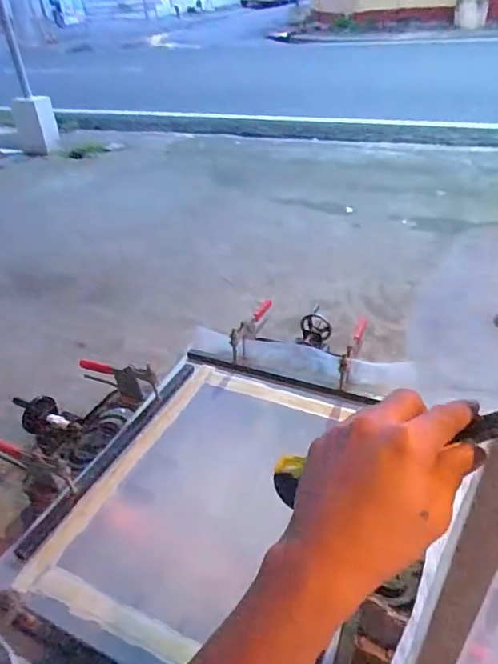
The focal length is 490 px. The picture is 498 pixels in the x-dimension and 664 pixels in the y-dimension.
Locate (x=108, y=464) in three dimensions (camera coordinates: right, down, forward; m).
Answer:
(-0.314, 0.296, 1.088)

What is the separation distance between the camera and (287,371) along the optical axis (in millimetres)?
1288

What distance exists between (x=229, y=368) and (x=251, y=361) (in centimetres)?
7.1

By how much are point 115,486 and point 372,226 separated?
1.758m

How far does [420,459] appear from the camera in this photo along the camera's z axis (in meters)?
0.270

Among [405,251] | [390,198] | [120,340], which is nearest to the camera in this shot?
[120,340]

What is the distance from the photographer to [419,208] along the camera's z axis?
241.6 centimetres

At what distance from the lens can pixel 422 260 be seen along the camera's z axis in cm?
207.7

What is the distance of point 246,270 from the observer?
6.385 ft

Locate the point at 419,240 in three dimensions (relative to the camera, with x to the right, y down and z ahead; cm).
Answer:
(77.6, -41.6, 221.0)

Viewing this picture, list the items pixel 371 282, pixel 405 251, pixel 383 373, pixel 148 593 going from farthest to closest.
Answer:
pixel 405 251 → pixel 371 282 → pixel 383 373 → pixel 148 593

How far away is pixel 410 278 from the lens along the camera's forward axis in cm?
196.8

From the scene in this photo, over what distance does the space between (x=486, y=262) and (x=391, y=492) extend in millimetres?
2041

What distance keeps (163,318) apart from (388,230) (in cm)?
117.1

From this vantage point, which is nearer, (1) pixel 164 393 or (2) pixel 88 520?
(2) pixel 88 520

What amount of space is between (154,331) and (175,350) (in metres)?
0.123

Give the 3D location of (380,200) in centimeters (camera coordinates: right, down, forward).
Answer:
(67.2, -67.2, 248.3)

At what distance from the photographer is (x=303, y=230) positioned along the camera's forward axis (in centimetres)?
232.4

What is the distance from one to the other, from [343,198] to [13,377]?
1.818 m

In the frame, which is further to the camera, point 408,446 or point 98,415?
point 98,415

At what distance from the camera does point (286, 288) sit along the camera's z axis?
73.74 inches

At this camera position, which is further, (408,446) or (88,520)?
(88,520)

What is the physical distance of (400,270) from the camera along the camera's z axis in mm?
1994
